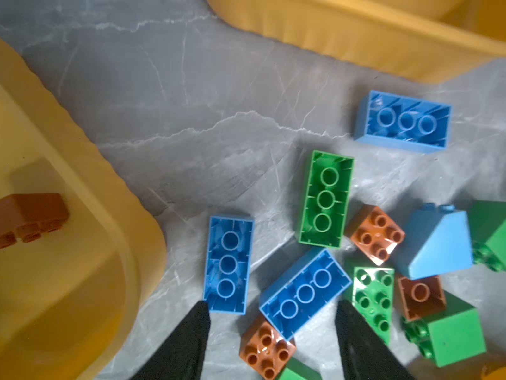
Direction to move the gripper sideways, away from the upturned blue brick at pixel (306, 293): left.
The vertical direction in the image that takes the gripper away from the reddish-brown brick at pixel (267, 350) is up.
